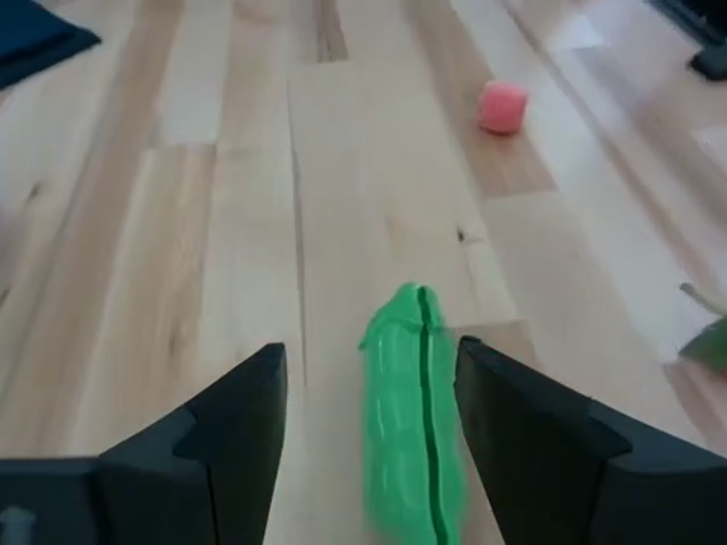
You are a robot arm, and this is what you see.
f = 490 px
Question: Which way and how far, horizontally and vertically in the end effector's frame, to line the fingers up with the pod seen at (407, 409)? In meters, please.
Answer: right: 0.016 m, then down: 0.034 m

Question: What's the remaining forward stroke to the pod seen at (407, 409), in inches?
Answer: 1.2 in

